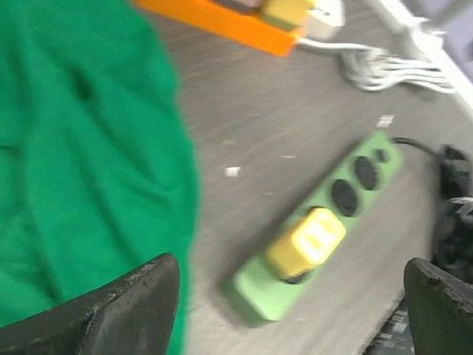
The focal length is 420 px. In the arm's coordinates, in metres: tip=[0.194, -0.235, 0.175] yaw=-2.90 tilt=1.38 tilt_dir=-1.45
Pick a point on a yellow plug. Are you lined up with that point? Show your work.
Yellow plug: pixel (304, 246)
Going straight down, the gripper lands at: (162, 337)
Offset right in the image ≈ 0.063 m
Offset up in the image ≈ 0.051 m
Image right, in the arm's axes = (cos(yaw), sin(yaw)) = (cos(-2.90), sin(-2.90)) = (-0.971, -0.239)
Image up, in the arm's axes = (-sin(yaw), cos(yaw)) = (0.239, -0.971)
Move = offset right × image right + offset up × image up = 0.063 × (-0.971, -0.239) + 0.051 × (0.239, -0.971) = (-0.049, -0.065) m
Target = tip + move = (0.194, -0.235) + (-0.049, -0.065) = (0.145, -0.300) m
Distance to move = √((-0.049)² + (-0.065)²) = 0.081 m
Lined up (within 0.02 m)? 0.081 ≥ 0.02, so no
